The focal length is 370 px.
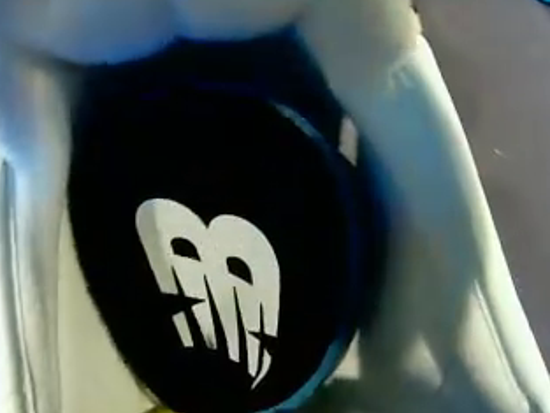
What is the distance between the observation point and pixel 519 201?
0.478 feet

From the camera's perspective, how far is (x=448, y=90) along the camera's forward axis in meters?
0.148

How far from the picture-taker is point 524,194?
0.481ft

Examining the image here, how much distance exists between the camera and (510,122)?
150 mm

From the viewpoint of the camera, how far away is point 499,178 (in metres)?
0.146

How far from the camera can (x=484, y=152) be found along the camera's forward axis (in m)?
0.146

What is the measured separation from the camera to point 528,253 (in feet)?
0.470

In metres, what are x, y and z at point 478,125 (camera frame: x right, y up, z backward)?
(0.093, 0.040, -0.148)

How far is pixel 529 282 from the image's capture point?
14.2cm

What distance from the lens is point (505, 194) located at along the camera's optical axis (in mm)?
145

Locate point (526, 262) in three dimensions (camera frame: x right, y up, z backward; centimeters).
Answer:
(11.9, -2.0, -14.3)
